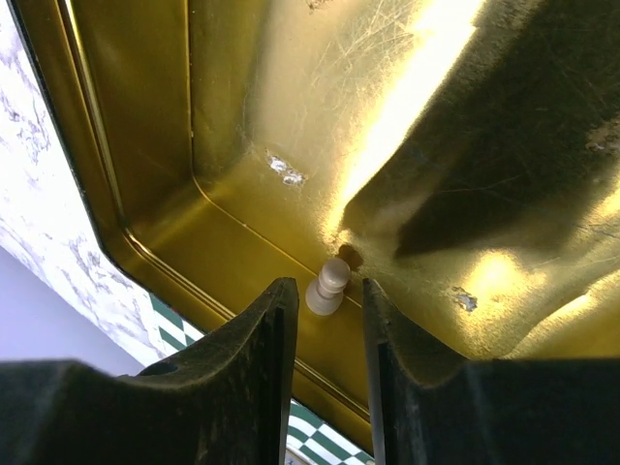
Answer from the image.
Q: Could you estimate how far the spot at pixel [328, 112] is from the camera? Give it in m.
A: 0.126
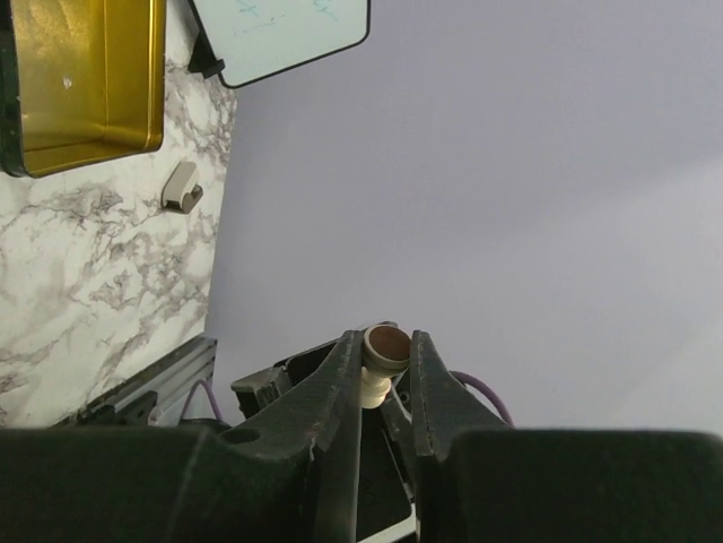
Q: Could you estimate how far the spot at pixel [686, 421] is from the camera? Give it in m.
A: 0.821
